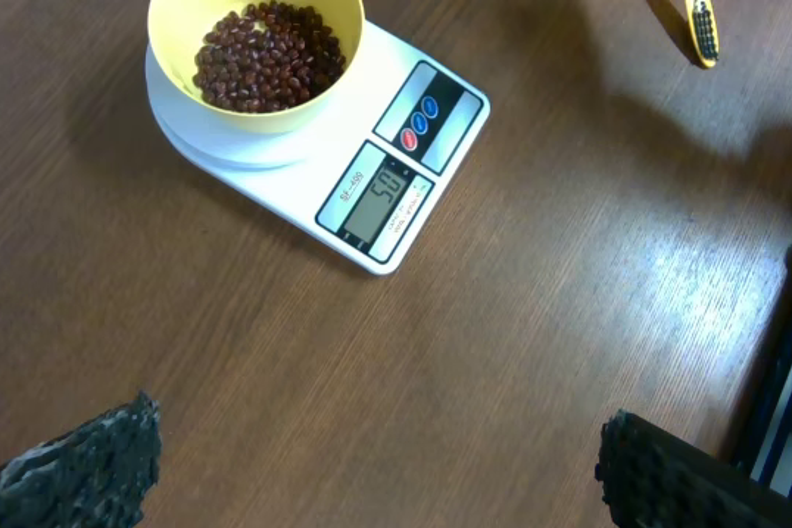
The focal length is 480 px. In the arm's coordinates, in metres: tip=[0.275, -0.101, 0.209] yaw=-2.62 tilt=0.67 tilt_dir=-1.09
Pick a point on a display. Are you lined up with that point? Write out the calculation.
Display: at (386, 191)
Going straight down, the gripper lands at: (373, 390)
Error right in the picture ≈ 0.006 m
Error up in the picture ≈ 0.129 m
Picture right, in the arm's axes = (cos(yaw), sin(yaw)) = (cos(-2.62), sin(-2.62)) = (-0.867, -0.498)
Picture up, in the arm's axes = (-sin(yaw), cos(yaw)) = (0.498, -0.867)
Move = error right × picture right + error up × picture up = 0.006 × (-0.867, -0.498) + 0.129 × (0.498, -0.867) = (0.059, -0.115) m
Target = tip + move = (0.275, -0.101) + (0.059, -0.115) = (0.334, -0.216) m
Distance to move = √(0.059² + (-0.115)²) = 0.129 m
Lined up (within 0.02 m)? 0.129 ≥ 0.02, so no
